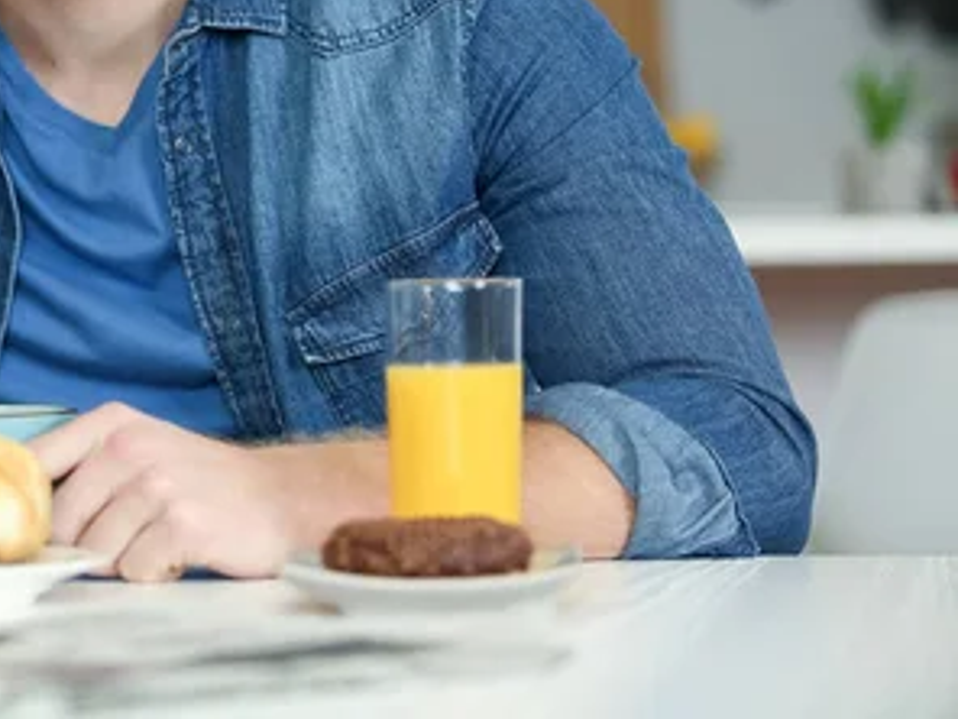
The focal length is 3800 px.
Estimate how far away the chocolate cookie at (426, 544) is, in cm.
130.4
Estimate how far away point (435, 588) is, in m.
1.290
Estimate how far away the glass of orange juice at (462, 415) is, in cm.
143.4
